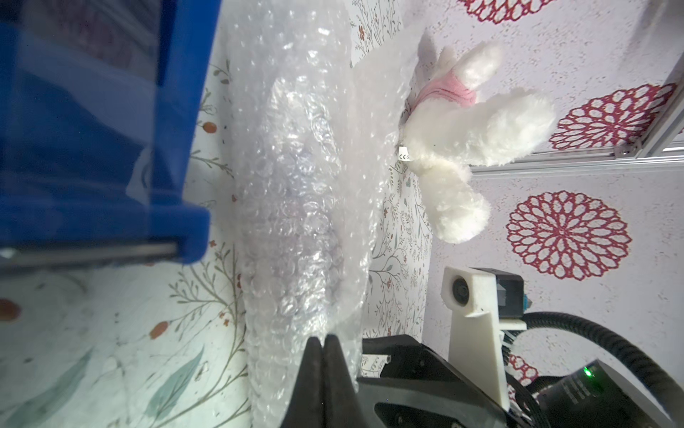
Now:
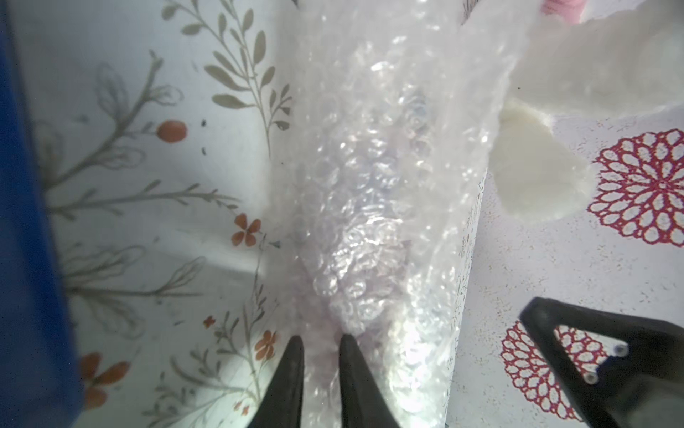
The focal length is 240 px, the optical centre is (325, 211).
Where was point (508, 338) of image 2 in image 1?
hidden
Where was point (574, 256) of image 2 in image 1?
hidden
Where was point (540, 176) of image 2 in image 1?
[452, 205]
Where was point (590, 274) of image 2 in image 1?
hidden
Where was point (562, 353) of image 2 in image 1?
moved
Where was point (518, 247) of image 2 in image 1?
hidden
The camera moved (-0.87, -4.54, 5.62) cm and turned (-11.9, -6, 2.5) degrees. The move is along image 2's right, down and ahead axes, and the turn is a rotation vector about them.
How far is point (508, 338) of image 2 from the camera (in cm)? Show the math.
In image 1: hidden, so can't triangulate
Estimated depth: about 52.5 cm
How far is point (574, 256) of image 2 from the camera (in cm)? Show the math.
In image 1: hidden, so can't triangulate
Estimated depth: about 48.4 cm
